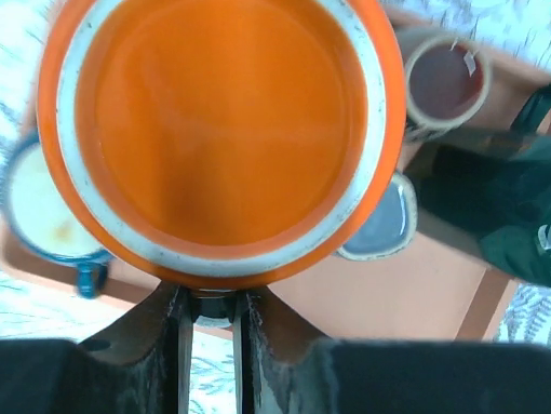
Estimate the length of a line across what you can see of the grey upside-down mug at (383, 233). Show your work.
Physical size ~ 4.0 cm
Opposite edges: (363, 260), (414, 192)
Size in pixels = sqrt((414 - 363)**2 + (260 - 192)**2) = 85 px
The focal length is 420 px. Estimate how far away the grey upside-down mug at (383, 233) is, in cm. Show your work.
Depth = focal length * physical size / size in pixels = 420 * 4.0 / 85 = 19.8 cm
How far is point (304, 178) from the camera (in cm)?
9.3
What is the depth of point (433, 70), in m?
0.19
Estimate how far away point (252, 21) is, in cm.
8.8
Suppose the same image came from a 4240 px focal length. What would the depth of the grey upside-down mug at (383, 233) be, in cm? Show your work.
Depth = focal length * physical size / size in pixels = 4240 * 4.0 / 85 = 199.5 cm
